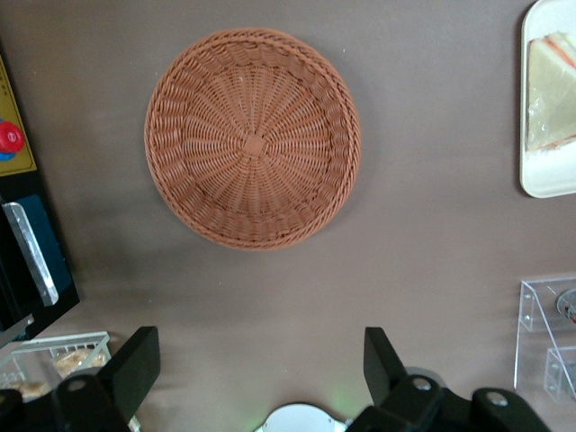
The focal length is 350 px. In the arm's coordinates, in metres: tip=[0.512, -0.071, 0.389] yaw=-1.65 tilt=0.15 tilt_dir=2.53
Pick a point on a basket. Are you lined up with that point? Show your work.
Basket: pixel (253, 130)
Going straight down, the gripper lands at: (299, 183)
Offset right in the picture ≈ -0.064 m
Offset up in the picture ≈ 0.078 m
Picture right, in the arm's axes = (cos(yaw), sin(yaw)) = (cos(-1.65), sin(-1.65)) = (-0.079, -0.997)
Picture up, in the arm's axes = (-sin(yaw), cos(yaw)) = (0.997, -0.079)
Move = offset right × picture right + offset up × picture up = -0.064 × (-0.079, -0.997) + 0.078 × (0.997, -0.079) = (0.083, 0.058) m
Goal = tip + move = (0.512, -0.071) + (0.083, 0.058) = (0.595, -0.013) m
Length of the move = √(0.083² + 0.058²) = 0.101 m
Lined up (within 0.02 m)? 0.101 ≥ 0.02, so no
